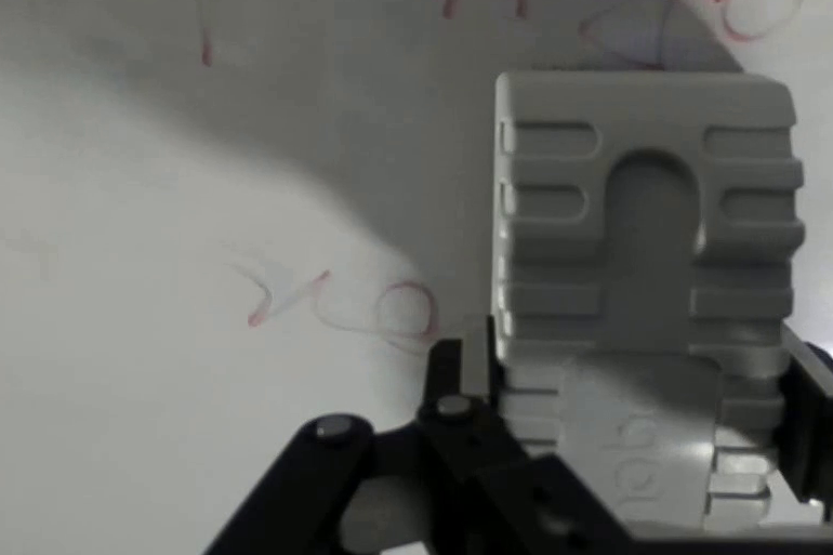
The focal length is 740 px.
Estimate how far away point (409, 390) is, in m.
0.216
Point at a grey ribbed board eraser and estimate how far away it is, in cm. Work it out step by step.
Pixel: (646, 166)
Endpoints: (492, 297), (792, 301)
Apparent span = sqrt((792 - 492)^2 + (301 - 297)^2) = 300 px
True span ≈ 5.7 cm
Depth = focal length * true span / apparent span = 740 * 5.7 / 300 = 14.1 cm
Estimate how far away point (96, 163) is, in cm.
20.4
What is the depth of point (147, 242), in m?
0.210
